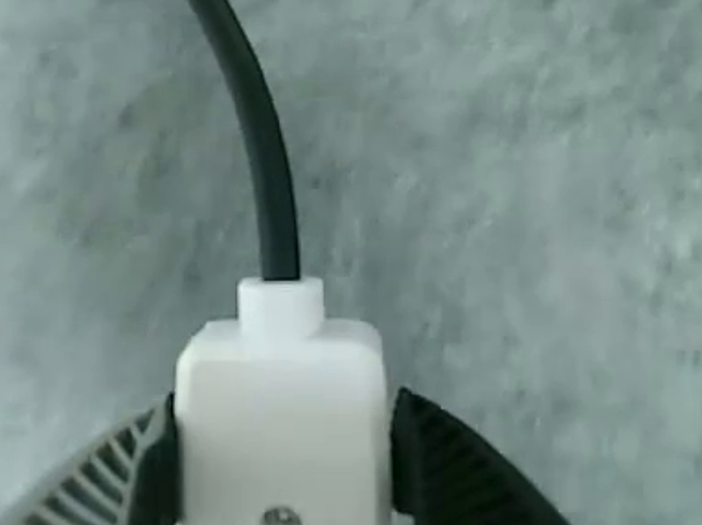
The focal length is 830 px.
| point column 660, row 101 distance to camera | 141 mm. |
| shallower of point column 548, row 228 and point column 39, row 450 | Point column 548, row 228. |
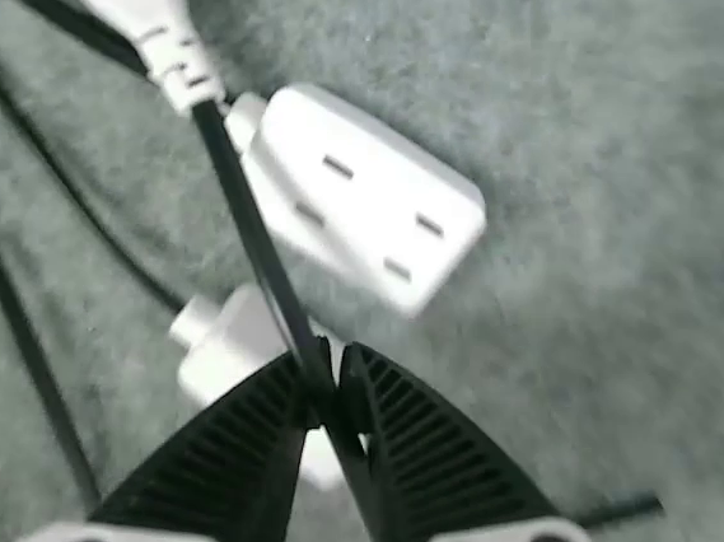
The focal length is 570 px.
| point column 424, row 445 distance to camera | 97 mm. |
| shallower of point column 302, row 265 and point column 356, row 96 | Point column 356, row 96. |
